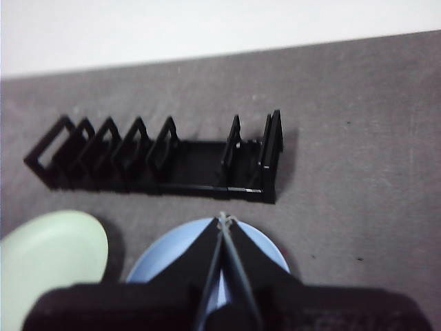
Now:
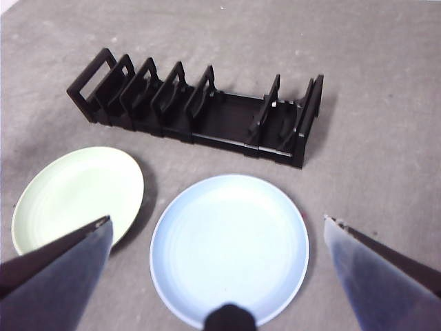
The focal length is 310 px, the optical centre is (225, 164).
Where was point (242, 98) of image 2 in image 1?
[206, 145]
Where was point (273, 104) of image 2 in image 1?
[238, 145]
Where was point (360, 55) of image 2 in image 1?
[313, 92]
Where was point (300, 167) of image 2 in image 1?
[273, 202]
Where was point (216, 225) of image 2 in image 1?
hidden
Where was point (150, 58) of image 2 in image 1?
[110, 119]
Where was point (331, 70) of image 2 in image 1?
[288, 108]
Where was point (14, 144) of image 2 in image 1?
out of view
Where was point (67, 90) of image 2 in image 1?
[24, 160]
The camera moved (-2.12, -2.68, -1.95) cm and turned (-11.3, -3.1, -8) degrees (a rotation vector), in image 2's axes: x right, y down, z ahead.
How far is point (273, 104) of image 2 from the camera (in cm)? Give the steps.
Same point in image 1: (238, 145)
Lens distortion: small
Without the rotation = (238, 145) rotated by (11.3, 3.1, 8) degrees = (263, 85)
Shift in y = 85 - 104 = -19 px
Pixels from centre = 85 - 164 = -79 px
Depth = (focal length · move down - pixels from centre · move ahead) / shift = (310 · (-2.68) - (-79) · (-1.95)) / (-19) = (-830.8 - 154.05) / (-19) = -984.85 / (-19) = 51.8 cm
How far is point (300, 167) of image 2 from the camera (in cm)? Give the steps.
Same point in image 1: (273, 202)
Lens distortion: small
Without the rotation = (273, 202) rotated by (11.3, 3.1, 8) degrees = (288, 148)
Shift in y = 148 - 167 = -19 px
Pixels from centre = 148 - 164 = -16 px
Depth = (focal length · move down - pixels from centre · move ahead) / shift = (310 · (-2.68) - (-16) · (-1.95)) / (-19) = (-830.8 - 31.2) / (-19) = -862 / (-19) = 45.4 cm
